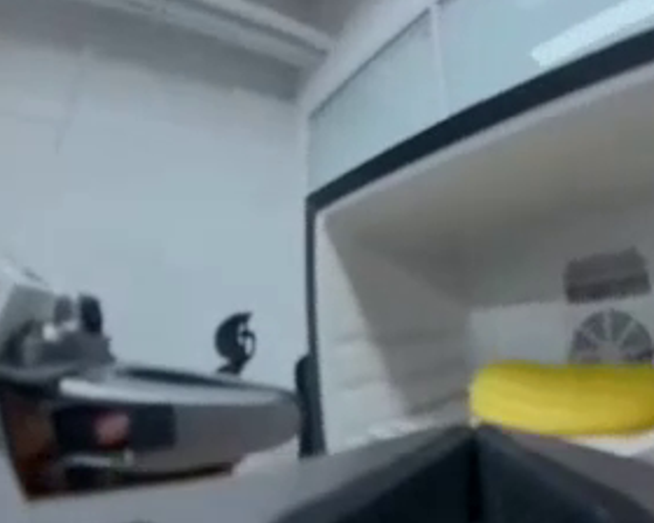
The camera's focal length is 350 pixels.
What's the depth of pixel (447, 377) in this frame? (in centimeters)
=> 35.8 centimeters
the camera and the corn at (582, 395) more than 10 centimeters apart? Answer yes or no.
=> Yes
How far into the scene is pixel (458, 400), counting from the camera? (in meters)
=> 0.354 meters
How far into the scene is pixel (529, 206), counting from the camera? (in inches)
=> 9.9 inches
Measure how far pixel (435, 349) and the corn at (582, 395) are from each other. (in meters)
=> 0.212 meters
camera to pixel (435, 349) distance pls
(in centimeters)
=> 35.6 centimeters
